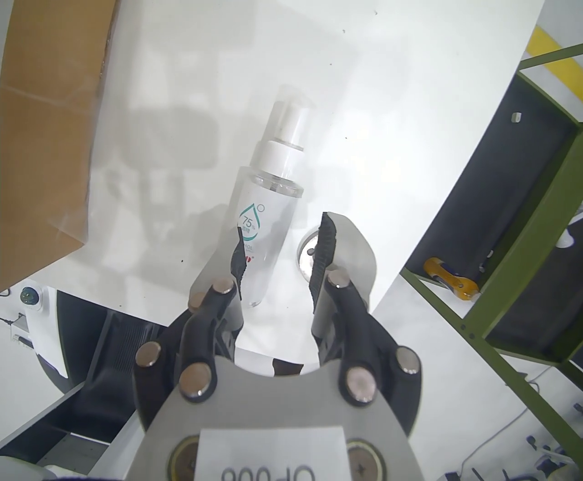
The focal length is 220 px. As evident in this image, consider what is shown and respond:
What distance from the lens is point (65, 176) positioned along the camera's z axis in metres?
0.140

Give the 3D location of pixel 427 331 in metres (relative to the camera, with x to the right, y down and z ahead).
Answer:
(0.705, 0.467, 1.024)

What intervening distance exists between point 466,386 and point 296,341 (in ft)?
5.330

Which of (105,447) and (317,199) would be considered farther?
(105,447)

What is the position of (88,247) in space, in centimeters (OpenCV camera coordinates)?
(-16.9, 1.0, 18.5)

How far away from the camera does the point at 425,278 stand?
0.722 meters

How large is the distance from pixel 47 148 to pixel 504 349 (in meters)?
0.767

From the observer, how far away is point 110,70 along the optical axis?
0.454 feet

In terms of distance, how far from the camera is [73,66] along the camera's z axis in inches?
4.56

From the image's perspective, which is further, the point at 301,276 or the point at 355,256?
the point at 301,276

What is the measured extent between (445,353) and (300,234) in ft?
4.507

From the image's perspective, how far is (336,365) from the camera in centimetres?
6.3

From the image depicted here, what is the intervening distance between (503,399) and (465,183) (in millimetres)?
1615

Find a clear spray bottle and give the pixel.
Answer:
[268, 200]

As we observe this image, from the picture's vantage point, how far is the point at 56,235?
0.147 meters

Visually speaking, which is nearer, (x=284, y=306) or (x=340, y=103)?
(x=340, y=103)

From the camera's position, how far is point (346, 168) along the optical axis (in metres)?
0.159

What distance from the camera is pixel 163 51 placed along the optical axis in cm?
13.4
